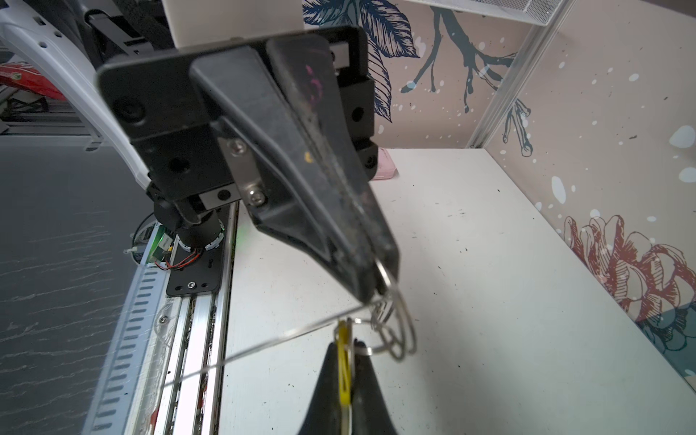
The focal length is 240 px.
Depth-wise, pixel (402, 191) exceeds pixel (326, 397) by 52cm.
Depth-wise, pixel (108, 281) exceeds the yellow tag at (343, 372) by 29cm.
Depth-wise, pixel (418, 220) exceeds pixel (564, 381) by 16cm.
